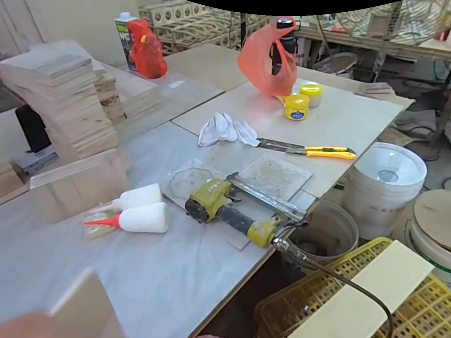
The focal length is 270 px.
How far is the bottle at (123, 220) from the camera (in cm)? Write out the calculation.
Endpoints: (84, 224), (167, 216)
True size ≈ 18.4 cm
Size in the image = sqrt((167 - 84)^2 + (224 - 216)^2) = 83 px
Depth = focal length * true size / size in the image = 270 * 18.4 / 83 = 59.9 cm
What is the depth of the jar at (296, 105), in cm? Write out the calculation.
Endpoints: (296, 93), (296, 120)
True size ≈ 9.6 cm
Size in the image = 120 - 93 = 27 px
Depth = focal length * true size / size in the image = 270 * 9.6 / 27 = 96.0 cm
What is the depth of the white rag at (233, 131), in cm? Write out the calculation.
Endpoints: (198, 142), (260, 142)
True size ≈ 20.1 cm
Size in the image = 260 - 198 = 62 px
Depth = focal length * true size / size in the image = 270 * 20.1 / 62 = 87.5 cm
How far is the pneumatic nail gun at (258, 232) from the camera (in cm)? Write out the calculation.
Endpoints: (185, 208), (306, 257)
True size ≈ 29.3 cm
Size in the image = sqrt((306 - 185)^2 + (257 - 208)^2) = 131 px
Depth = focal length * true size / size in the image = 270 * 29.3 / 131 = 60.4 cm
